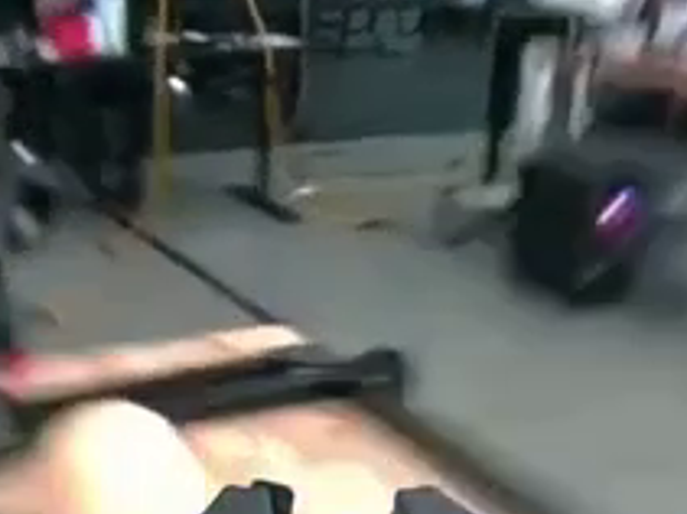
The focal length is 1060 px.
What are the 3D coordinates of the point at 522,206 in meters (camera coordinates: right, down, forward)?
(0.647, -0.176, 4.017)

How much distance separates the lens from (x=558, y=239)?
3.863 meters

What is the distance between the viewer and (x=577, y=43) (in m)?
4.236

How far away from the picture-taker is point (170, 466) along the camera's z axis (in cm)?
67.1

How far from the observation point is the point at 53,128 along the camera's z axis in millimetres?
4776

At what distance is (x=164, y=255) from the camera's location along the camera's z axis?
14.052ft

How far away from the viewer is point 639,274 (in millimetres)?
3961

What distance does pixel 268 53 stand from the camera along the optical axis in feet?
17.002

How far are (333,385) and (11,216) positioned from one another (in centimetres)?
39.5

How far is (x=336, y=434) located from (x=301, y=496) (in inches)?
4.14

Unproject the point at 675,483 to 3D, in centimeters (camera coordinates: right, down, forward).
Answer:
(81.2, 56.1, 264.3)

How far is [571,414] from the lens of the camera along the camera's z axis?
300.3 centimetres

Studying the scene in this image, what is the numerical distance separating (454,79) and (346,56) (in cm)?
59.7

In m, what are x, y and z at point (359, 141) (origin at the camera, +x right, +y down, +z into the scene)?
(0.068, -0.583, 5.591)

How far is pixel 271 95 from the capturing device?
5.297 meters

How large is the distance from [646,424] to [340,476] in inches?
92.67
